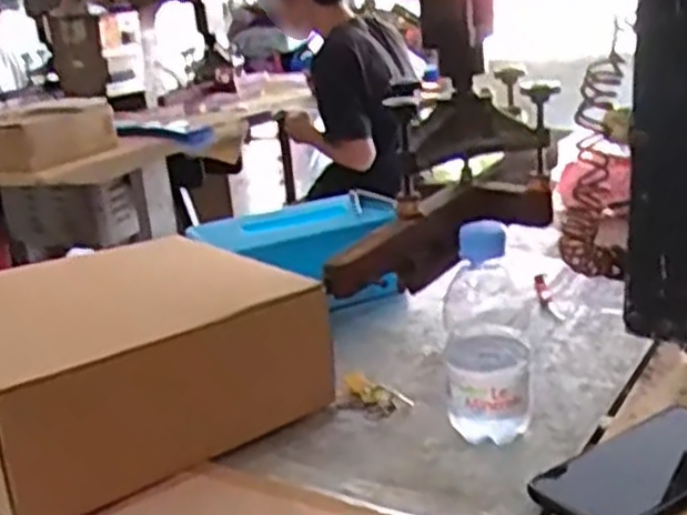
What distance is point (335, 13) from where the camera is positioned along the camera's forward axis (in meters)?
2.05

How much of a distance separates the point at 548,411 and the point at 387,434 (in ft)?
0.42

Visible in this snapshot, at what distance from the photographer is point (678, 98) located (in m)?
0.43

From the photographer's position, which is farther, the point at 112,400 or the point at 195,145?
the point at 195,145

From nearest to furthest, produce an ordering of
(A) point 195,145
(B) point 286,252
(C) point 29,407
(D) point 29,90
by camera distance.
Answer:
1. (C) point 29,407
2. (B) point 286,252
3. (A) point 195,145
4. (D) point 29,90

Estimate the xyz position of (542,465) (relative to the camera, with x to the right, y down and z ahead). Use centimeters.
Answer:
(13.8, 14.5, 57.6)

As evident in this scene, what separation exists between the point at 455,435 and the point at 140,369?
23.7 cm

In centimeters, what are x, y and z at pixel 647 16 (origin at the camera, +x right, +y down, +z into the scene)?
(15.7, -12.5, 42.7)

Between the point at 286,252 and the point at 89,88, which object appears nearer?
the point at 286,252

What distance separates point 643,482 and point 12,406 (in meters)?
0.46

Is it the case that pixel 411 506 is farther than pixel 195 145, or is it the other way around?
pixel 195 145

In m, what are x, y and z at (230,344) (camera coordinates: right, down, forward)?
(-0.083, 0.064, 0.620)

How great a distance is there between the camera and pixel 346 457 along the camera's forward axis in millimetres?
618

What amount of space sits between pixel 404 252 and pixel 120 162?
1.45 m

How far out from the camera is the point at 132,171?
2120 mm

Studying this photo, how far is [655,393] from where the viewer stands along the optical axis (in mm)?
649

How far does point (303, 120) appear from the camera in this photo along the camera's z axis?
216.0 cm

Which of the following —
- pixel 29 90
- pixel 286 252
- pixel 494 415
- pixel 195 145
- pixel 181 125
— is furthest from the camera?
pixel 29 90

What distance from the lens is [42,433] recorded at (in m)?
0.56

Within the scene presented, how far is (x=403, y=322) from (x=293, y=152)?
1.84 metres

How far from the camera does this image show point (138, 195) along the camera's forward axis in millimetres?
2295

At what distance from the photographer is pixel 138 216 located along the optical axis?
2423mm

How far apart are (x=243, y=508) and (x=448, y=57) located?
0.45 metres
